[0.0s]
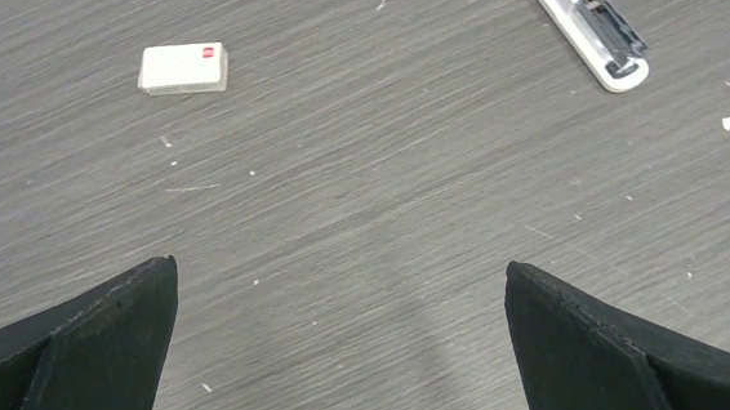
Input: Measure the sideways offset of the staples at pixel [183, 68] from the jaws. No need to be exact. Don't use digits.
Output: eleven centimetres to the left
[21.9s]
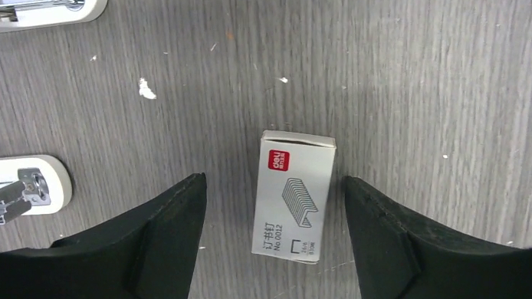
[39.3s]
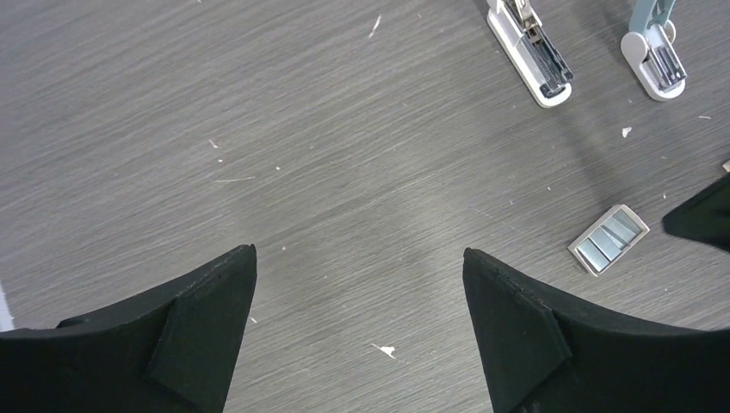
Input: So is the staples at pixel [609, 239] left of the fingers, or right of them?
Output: right
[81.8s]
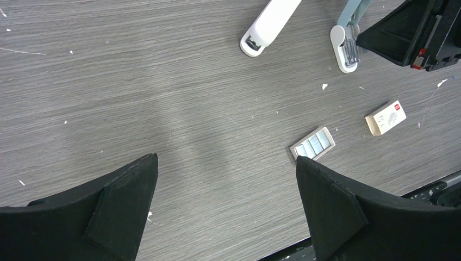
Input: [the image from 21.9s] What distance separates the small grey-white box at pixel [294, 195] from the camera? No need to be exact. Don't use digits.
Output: fourteen centimetres
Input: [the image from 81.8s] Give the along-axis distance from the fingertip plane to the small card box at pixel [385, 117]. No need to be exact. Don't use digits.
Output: fifteen centimetres
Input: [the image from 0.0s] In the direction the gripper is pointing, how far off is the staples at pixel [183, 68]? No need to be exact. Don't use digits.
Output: twenty-three centimetres
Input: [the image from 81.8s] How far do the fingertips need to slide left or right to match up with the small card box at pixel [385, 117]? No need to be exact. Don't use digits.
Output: twenty-two centimetres to the right
